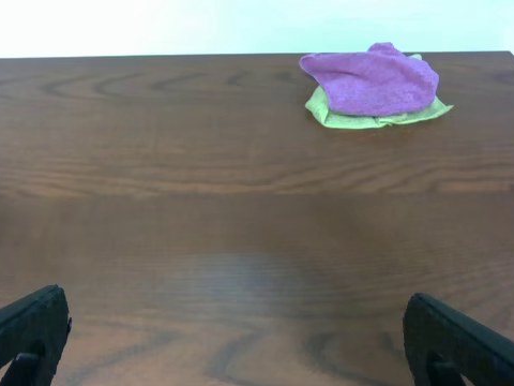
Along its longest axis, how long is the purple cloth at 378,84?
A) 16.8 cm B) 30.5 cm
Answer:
A
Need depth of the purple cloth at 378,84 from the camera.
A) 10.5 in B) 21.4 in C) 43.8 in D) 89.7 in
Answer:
B
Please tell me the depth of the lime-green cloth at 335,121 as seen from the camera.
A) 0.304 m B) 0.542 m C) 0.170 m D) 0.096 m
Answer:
B
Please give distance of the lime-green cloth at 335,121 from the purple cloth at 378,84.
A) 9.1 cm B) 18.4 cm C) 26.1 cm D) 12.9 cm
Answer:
A
